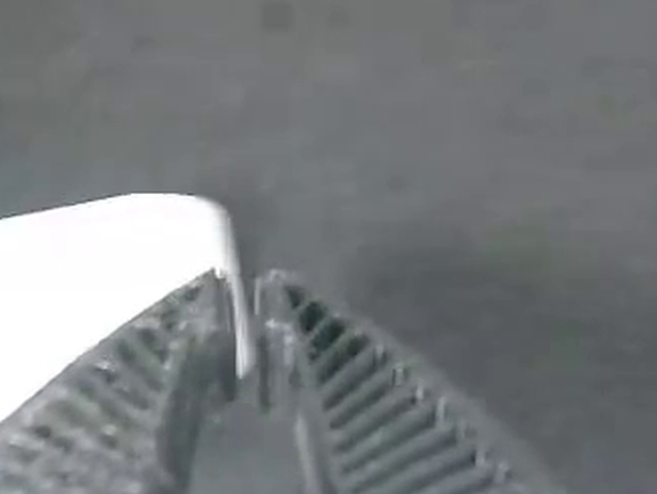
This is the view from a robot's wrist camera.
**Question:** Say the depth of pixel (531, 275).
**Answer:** 153 mm

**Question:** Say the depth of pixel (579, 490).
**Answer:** 151 mm

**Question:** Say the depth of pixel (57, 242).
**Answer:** 148 mm

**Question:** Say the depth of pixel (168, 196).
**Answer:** 154 mm

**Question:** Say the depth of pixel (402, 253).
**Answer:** 155 mm

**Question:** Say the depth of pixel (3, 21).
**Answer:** 160 mm

